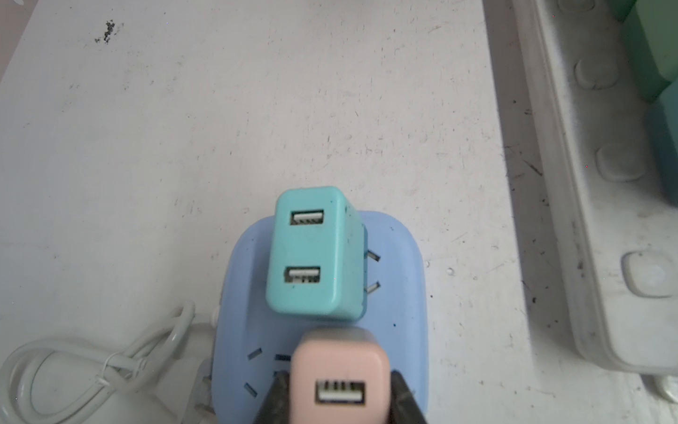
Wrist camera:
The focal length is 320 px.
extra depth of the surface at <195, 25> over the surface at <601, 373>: 14 centimeters
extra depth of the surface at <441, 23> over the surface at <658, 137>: 9 centimeters
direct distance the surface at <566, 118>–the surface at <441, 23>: 11 centimeters
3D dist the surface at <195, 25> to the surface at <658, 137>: 32 centimeters
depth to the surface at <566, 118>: 14 centimeters
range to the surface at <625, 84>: 14 centimeters
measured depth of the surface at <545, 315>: 15 centimeters
